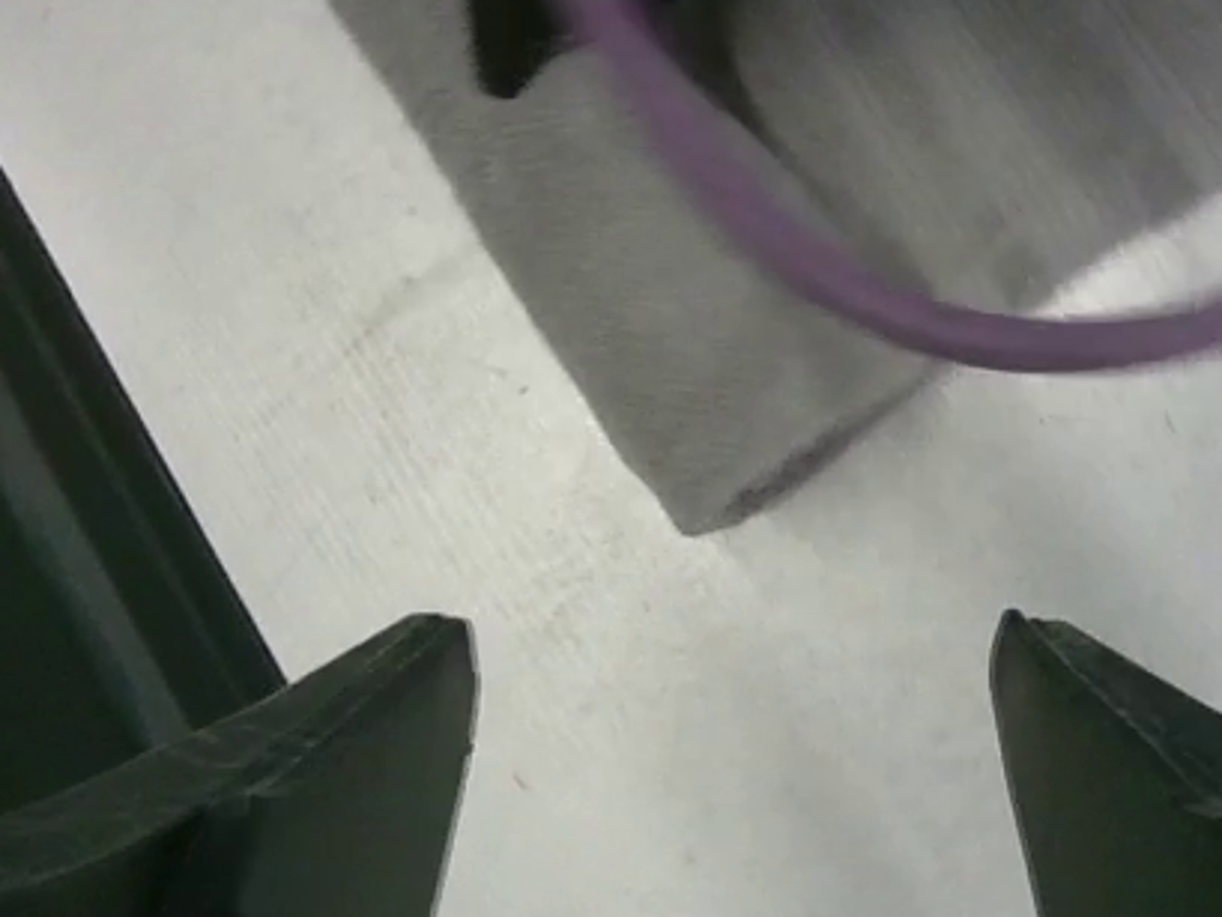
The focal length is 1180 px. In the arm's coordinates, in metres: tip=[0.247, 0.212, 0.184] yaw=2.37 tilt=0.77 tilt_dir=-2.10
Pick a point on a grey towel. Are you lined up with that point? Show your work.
Grey towel: pixel (1002, 94)
Where the gripper would land, going straight down: (869, 467)
Offset right in the picture ≈ 0.033 m
Offset up in the picture ≈ 0.101 m
Picture right, in the arm's axes = (cos(yaw), sin(yaw)) = (cos(2.37), sin(2.37)) = (-0.717, 0.697)
Picture up, in the arm's axes = (-sin(yaw), cos(yaw)) = (-0.697, -0.717)
Move = offset right * picture right + offset up * picture up = 0.033 * (-0.717, 0.697) + 0.101 * (-0.697, -0.717) = (-0.094, -0.049) m
Target = tip + move = (0.247, 0.212) + (-0.094, -0.049) = (0.153, 0.163) m
Distance to move = sqrt((-0.094)^2 + (-0.049)^2) = 0.106 m
Lined up (within 0.02 m)? 0.106 >= 0.02, so no
